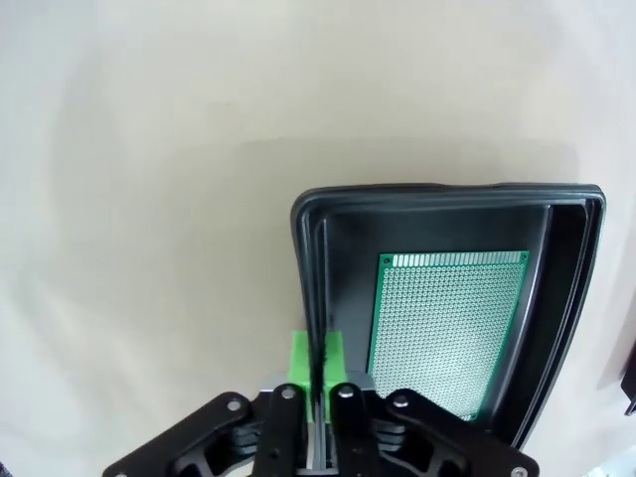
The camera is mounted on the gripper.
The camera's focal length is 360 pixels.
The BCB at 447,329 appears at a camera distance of 6.8 inches.
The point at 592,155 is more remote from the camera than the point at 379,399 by 1.6 inches.
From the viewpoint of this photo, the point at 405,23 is 4.7 inches away.
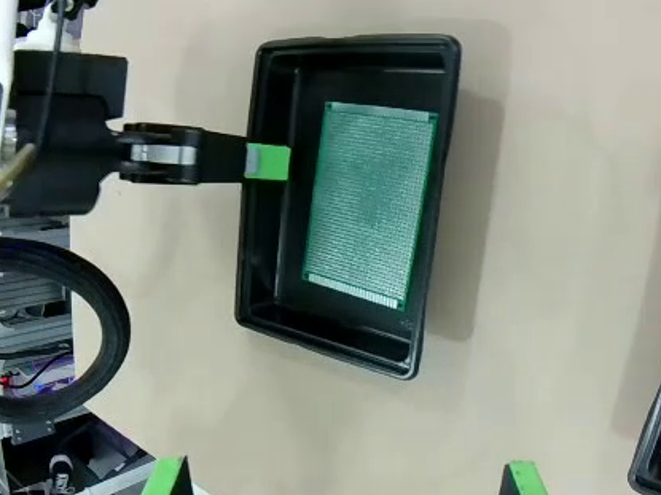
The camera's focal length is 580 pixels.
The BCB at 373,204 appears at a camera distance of 13.6 inches.
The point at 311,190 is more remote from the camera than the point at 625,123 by 4.3 inches.
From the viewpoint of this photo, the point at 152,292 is 20.8 inches away.
